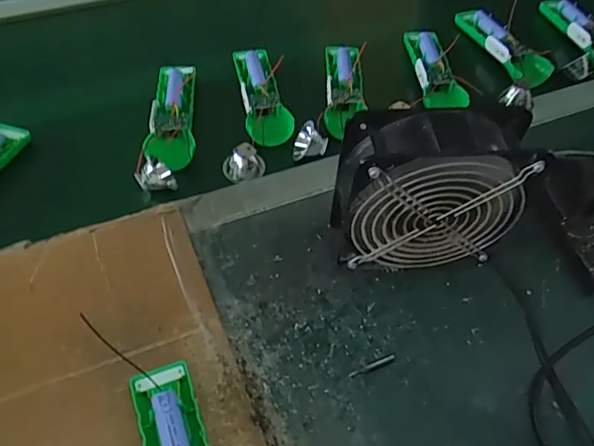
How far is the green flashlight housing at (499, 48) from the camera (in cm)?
59.6
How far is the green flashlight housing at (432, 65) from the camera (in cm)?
58.9
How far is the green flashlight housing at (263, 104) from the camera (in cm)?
56.5
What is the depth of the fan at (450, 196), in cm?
42.8
